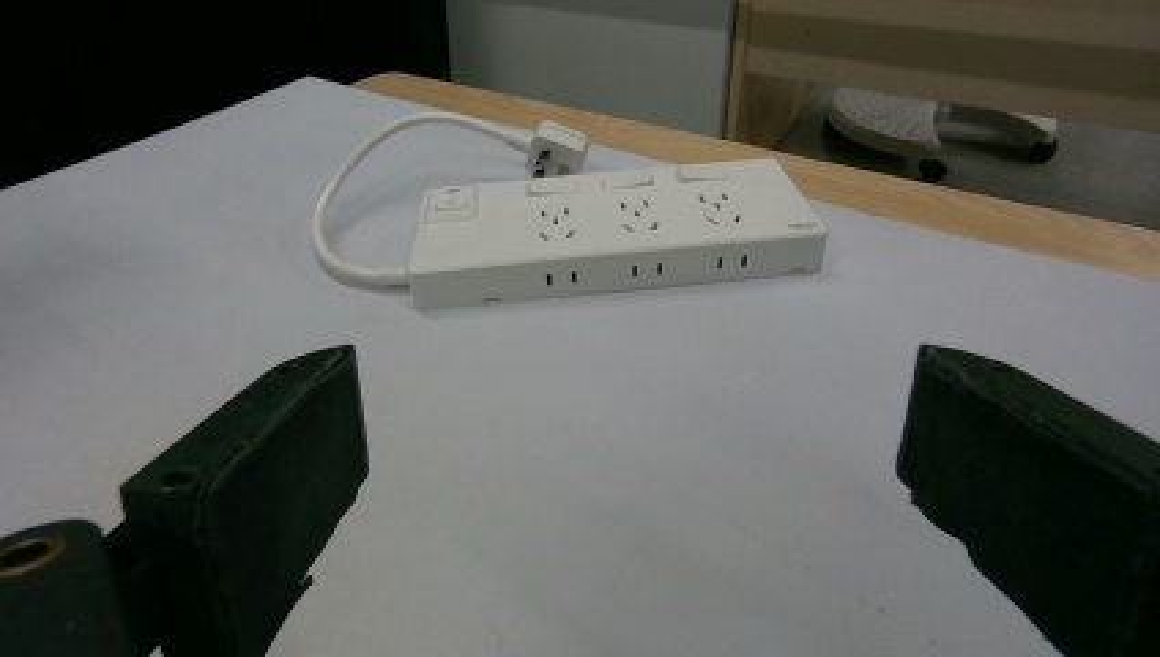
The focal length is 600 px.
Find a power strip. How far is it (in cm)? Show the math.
Position in the image: (688, 225)
Edge pixels: (415, 250), (810, 213)
Size in pixels = √((810 − 415)² + (250 − 213)²) = 397 px
Real size ≈ 20.6 cm
Distance = focal length × real size / size in pixels = 600 × 20.6 / 397 = 31.1 cm
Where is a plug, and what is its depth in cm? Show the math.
Position in the image: (556, 151)
Edge pixels: (529, 145), (584, 163)
Size in pixels = √((584 − 529)² + (163 − 145)²) = 58 px
Real size ≈ 3.6 cm
Distance = focal length × real size / size in pixels = 600 × 3.6 / 58 = 37.2 cm
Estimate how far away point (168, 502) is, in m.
0.06
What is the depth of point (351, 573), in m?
0.20
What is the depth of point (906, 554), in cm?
19.4
